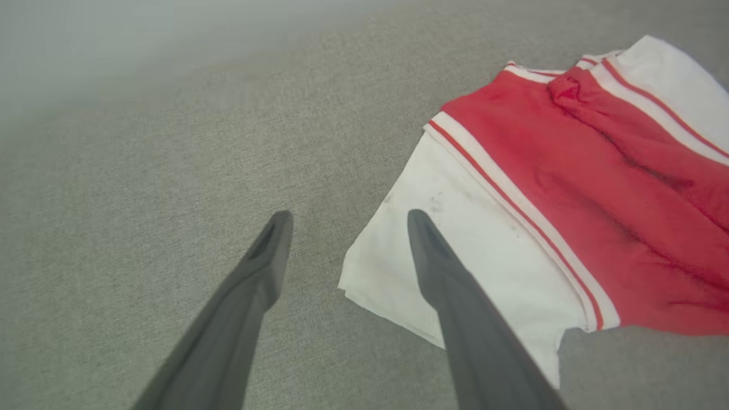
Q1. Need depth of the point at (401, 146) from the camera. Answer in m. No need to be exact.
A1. 0.21 m

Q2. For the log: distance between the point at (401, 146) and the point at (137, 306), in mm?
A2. 204 mm

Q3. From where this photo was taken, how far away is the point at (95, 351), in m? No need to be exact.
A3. 0.17 m

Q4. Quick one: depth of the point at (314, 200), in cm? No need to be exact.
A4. 20 cm

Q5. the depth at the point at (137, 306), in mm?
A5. 177 mm

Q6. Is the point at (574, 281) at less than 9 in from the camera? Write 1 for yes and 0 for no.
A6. 1

